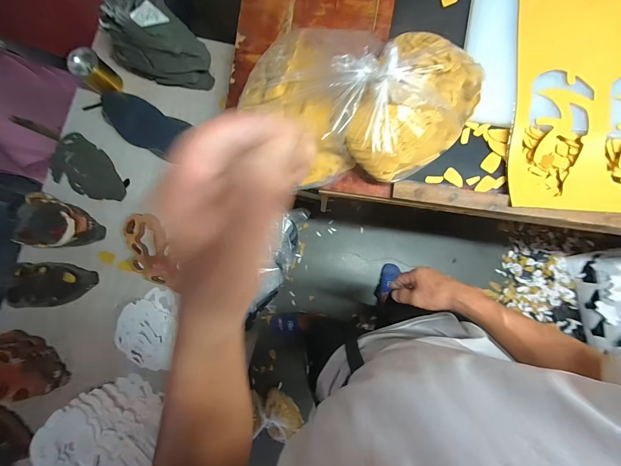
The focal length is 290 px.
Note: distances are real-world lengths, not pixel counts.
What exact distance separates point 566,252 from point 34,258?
200.6 centimetres

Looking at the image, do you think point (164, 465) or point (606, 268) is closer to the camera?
point (164, 465)

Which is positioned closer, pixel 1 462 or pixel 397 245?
pixel 1 462

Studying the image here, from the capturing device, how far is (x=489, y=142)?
0.55m

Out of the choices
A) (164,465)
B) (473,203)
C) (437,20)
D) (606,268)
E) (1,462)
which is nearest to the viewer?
(164,465)

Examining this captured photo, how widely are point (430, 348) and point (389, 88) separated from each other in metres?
0.39

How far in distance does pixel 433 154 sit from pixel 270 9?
1.498ft

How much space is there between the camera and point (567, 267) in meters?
1.33

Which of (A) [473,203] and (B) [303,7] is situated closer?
(A) [473,203]

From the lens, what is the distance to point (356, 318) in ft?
4.57

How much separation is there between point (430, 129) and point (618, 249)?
1.32m

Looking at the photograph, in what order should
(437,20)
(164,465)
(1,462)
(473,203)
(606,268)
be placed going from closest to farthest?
1. (164,465)
2. (473,203)
3. (437,20)
4. (1,462)
5. (606,268)

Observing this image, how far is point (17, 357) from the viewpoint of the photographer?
26.71 inches

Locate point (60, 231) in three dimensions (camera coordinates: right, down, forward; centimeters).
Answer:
(-60.0, -0.2, 68.7)

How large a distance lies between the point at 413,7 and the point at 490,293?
50.41 inches

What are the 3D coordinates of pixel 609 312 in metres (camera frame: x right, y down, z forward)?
(1.240, 0.330, 1.186)

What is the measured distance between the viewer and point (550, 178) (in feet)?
1.74

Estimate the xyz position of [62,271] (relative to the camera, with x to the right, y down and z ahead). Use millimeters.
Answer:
(-624, 97, 722)

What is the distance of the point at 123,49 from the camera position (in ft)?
2.21

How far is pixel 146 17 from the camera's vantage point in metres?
0.59

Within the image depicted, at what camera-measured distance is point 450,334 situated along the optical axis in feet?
1.69

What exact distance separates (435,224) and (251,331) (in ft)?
3.30

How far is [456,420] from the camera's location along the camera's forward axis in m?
0.25
